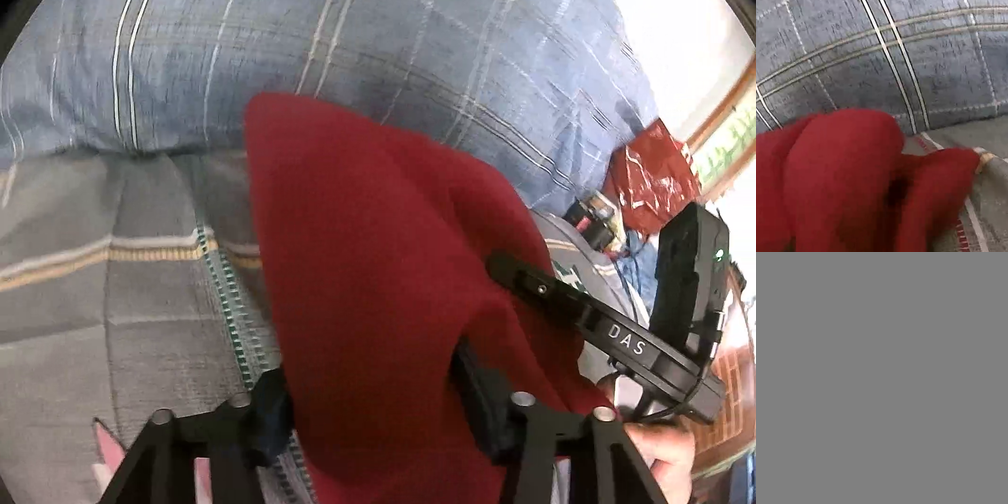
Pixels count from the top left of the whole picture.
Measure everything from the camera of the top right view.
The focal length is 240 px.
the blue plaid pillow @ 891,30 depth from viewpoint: 0.198 m
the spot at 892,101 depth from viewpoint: 0.223 m
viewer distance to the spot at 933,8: 0.185 m
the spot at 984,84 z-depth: 0.198 m
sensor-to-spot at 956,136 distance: 0.208 m
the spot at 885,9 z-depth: 0.193 m
